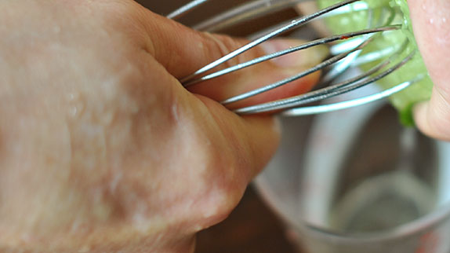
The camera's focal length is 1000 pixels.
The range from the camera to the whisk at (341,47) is 25.5 centimetres.
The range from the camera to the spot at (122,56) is 19.4 centimetres.
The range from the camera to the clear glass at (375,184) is 33.3 centimetres.
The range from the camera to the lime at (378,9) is 24.6 centimetres.
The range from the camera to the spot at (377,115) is 32.4 centimetres.
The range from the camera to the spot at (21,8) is 19.2 centimetres.
